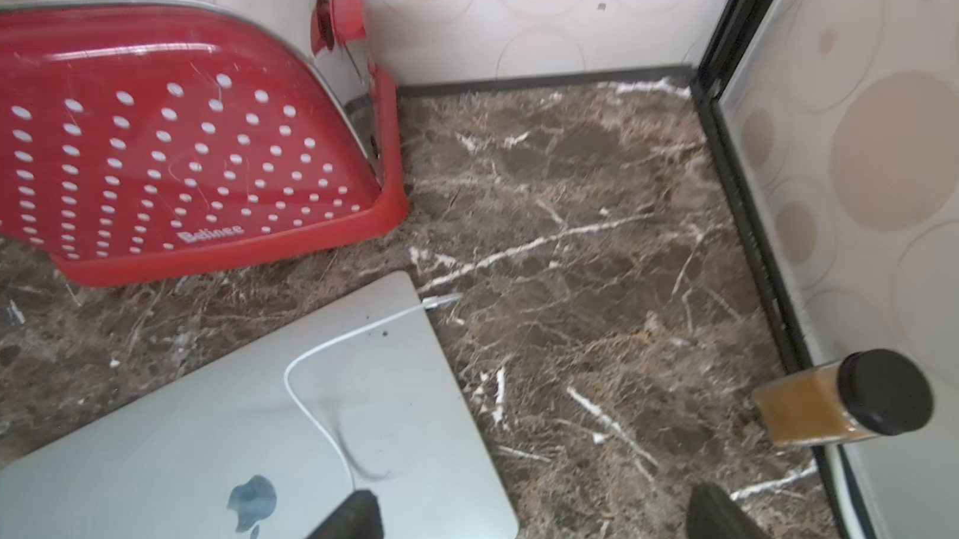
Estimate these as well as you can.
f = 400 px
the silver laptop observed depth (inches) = 10.8
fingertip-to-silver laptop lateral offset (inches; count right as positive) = -11.1
